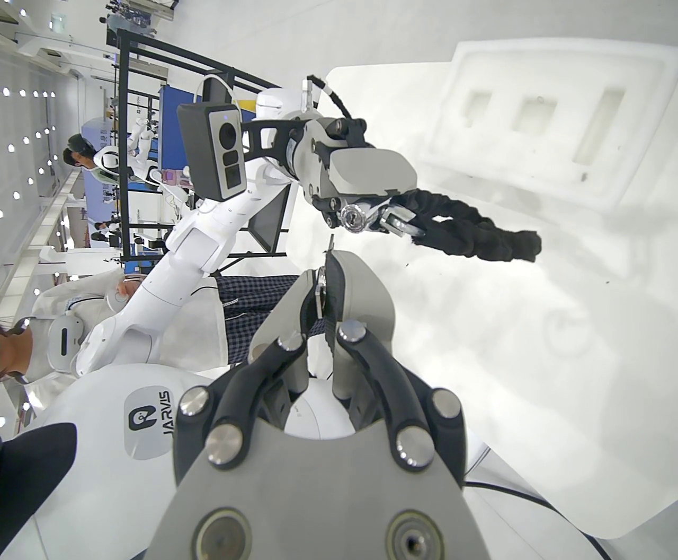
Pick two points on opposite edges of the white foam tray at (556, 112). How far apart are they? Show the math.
Actual size ≈ 19.3 cm
Edge pixels: (534, 183), (574, 40)
Size in the image = √((574 − 534)² + (183 − 40)²) = 148 px
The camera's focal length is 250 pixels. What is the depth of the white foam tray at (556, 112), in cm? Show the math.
Distance from the camera = focal length × actual size ÷ size in the image = 250 × 19.3 ÷ 148 = 32.6 cm
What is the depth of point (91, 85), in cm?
465.6
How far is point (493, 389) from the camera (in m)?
0.44
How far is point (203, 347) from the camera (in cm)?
85.2
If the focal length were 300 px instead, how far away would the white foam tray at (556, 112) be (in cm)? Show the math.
Distance from the camera = focal length × actual size ÷ size in the image = 300 × 19.3 ÷ 148 = 39.1 cm
